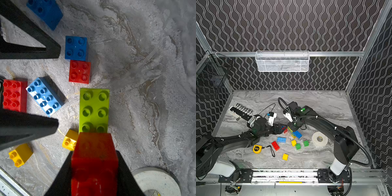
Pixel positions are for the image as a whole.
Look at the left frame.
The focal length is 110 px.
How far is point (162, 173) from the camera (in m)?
0.220
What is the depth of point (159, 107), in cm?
21.1
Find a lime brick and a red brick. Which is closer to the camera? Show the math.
Lime brick: at (94, 108), depth: about 11.5 cm
Red brick: at (94, 170), depth: about 7.4 cm
Depths: 7.4 < 11.5
Answer: red brick
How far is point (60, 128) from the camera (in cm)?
22.5
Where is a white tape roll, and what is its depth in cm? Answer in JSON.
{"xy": [156, 182], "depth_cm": 22.4}
